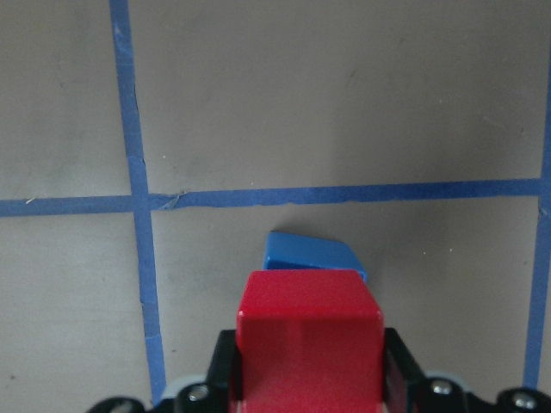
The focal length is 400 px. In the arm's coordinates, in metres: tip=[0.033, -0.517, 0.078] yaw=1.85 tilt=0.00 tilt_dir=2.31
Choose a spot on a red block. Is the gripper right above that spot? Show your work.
Red block: at (311, 329)
Where the gripper would land: (306, 350)
Error right in the picture ≈ 0.001 m
Error up in the picture ≈ 0.018 m
Picture right, in the arm's axes = (cos(yaw), sin(yaw)) = (cos(1.85), sin(1.85)) = (-0.276, 0.961)
Picture up, in the arm's axes = (-sin(yaw), cos(yaw)) = (-0.961, -0.276)
Move = error right × picture right + error up × picture up = 0.001 × (-0.276, 0.961) + 0.018 × (-0.961, -0.276) = (-0.018, -0.004) m
Goal = tip + move = (0.033, -0.517) + (-0.018, -0.004) = (0.015, -0.521) m
Length of the move = √((-0.018)² + (-0.004)²) = 0.018 m
Lined up (within 0.02 m)? 0.018 < 0.02, so yes
